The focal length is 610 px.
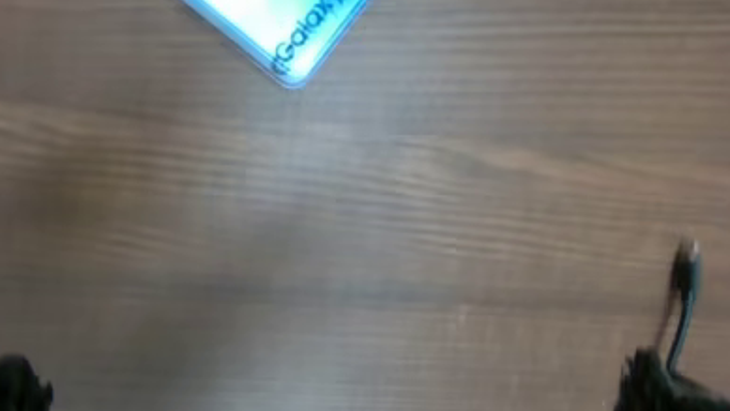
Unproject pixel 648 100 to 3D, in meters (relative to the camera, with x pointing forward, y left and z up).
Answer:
(0.328, -0.150, 0.056)

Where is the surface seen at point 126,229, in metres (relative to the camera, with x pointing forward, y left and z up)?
(0.273, 0.108, -0.011)

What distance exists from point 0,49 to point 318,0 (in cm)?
14.0

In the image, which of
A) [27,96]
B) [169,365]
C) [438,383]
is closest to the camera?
[27,96]

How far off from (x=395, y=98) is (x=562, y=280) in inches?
5.16

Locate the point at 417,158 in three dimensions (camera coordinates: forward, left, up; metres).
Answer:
(0.301, -0.025, 0.023)

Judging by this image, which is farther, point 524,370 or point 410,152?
point 524,370

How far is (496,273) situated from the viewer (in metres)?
0.318

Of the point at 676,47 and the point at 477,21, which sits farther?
the point at 676,47

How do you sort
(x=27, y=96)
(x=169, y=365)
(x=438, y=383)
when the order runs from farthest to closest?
1. (x=438, y=383)
2. (x=169, y=365)
3. (x=27, y=96)

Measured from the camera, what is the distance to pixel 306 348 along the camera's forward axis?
0.299 m

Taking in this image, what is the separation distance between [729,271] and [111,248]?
328 mm

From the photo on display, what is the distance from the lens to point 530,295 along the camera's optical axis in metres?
0.324

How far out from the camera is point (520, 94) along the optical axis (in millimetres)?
310

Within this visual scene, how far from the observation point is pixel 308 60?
275 millimetres

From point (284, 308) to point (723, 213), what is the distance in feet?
0.812

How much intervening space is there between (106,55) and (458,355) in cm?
22.3

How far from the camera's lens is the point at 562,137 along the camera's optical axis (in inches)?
12.53

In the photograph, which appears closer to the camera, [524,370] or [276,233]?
[276,233]

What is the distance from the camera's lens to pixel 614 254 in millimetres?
333

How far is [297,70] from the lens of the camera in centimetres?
27.5

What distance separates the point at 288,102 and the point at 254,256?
0.074 meters

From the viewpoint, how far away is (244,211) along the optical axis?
284 mm
